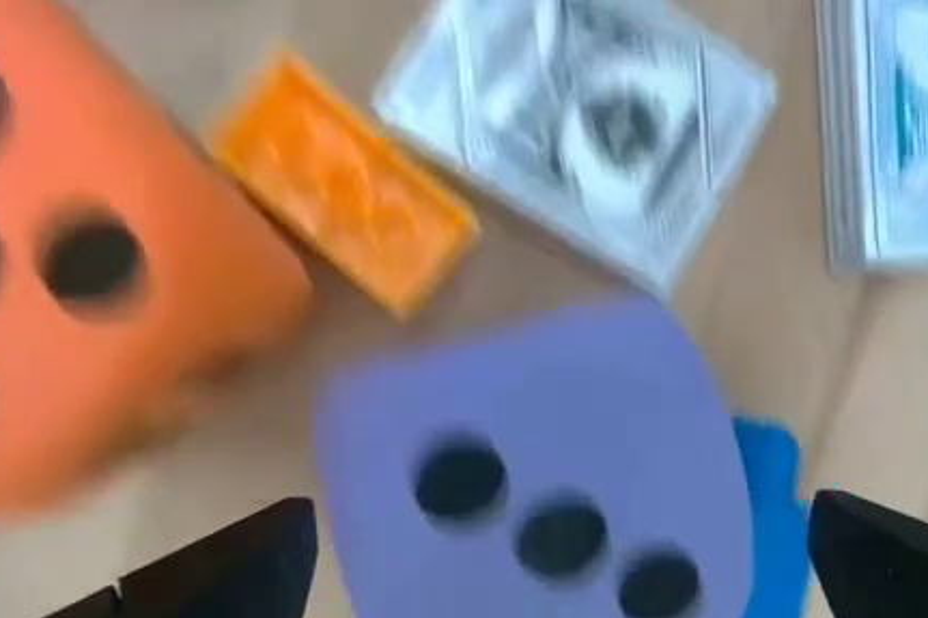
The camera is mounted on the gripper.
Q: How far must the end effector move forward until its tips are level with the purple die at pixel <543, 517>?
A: The purple die at pixel <543, 517>: 1.5 cm.
